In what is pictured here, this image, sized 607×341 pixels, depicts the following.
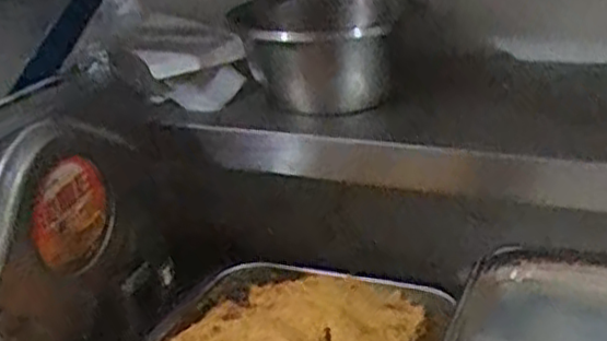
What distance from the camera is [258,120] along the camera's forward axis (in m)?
0.809

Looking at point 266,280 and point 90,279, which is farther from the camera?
point 266,280

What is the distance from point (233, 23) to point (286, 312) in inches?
14.63

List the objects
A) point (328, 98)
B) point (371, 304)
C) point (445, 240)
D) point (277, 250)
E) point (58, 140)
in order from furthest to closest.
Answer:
point (445, 240) → point (277, 250) → point (328, 98) → point (371, 304) → point (58, 140)

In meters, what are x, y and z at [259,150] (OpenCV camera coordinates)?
(-0.045, -0.021, 0.802)

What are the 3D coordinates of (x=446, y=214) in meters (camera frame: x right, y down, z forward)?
(0.222, 0.069, 1.208)

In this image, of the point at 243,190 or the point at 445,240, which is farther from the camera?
the point at 445,240

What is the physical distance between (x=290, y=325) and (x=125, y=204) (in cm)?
20.4

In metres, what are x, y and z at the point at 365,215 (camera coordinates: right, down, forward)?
(0.088, 0.064, 1.097)

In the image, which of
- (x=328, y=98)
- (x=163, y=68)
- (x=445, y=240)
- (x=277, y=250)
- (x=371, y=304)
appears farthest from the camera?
(x=445, y=240)

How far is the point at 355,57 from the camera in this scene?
741 millimetres

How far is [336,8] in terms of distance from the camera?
83.5 cm

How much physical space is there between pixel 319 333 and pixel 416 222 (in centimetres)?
56.6

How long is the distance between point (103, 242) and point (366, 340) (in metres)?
0.244

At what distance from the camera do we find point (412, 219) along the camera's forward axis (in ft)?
3.808

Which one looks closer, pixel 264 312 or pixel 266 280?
pixel 264 312

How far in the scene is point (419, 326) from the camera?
671mm

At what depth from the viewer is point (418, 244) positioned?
1.193 m

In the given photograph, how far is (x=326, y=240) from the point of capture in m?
1.076

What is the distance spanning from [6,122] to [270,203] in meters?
0.382

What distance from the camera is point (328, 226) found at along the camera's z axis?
3.464ft

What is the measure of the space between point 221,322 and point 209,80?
11.56 inches

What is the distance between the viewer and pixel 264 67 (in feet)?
2.581
